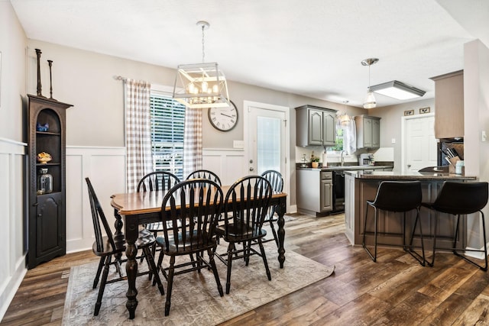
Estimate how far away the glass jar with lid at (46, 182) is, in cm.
271.5
